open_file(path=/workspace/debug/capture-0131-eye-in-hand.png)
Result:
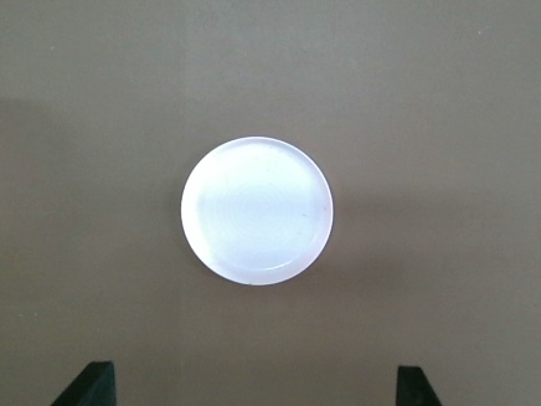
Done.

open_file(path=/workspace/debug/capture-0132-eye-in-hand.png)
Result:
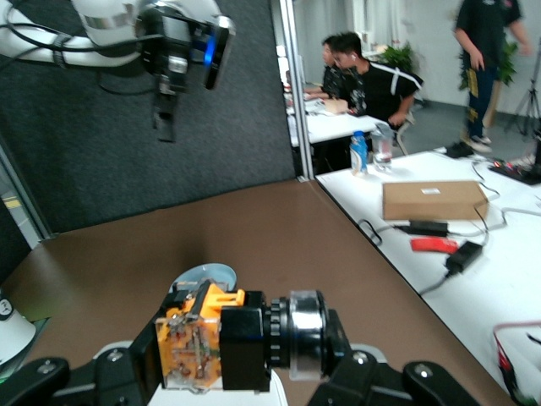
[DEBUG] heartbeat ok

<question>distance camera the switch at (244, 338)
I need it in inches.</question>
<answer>4.8</answer>
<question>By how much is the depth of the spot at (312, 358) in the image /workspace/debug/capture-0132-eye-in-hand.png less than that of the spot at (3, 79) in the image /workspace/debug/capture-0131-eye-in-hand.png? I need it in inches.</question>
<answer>18.3</answer>
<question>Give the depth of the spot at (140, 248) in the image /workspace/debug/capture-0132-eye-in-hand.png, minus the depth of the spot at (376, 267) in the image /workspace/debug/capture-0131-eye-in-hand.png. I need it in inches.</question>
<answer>22.0</answer>
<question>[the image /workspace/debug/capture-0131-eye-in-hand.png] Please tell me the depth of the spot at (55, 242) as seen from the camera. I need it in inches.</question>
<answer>24.6</answer>
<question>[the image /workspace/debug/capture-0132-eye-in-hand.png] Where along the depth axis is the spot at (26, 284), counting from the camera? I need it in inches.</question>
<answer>42.3</answer>
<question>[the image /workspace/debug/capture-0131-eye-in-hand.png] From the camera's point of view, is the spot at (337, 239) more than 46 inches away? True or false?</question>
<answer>false</answer>
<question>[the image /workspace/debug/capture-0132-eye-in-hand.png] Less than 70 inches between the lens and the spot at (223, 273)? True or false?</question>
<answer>true</answer>
